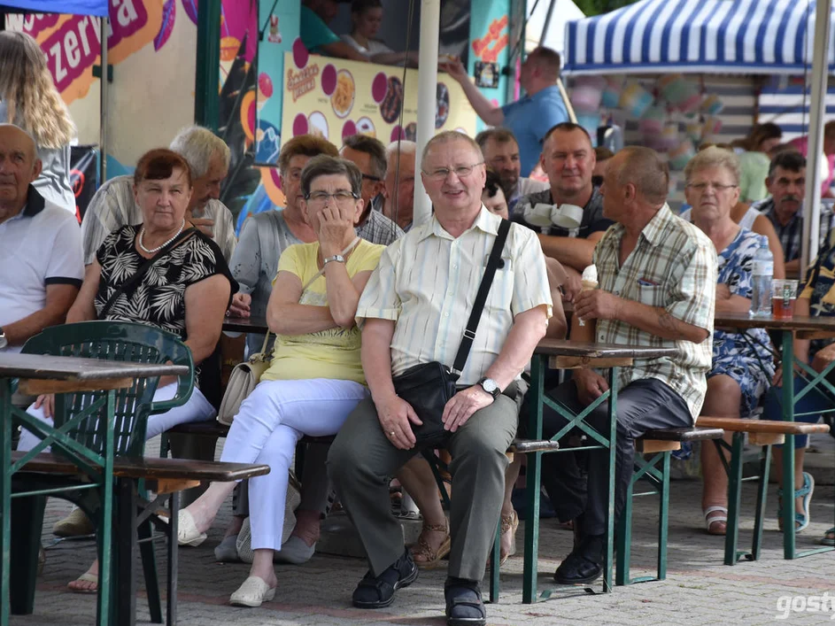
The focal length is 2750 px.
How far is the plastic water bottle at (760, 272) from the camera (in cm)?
1320.3
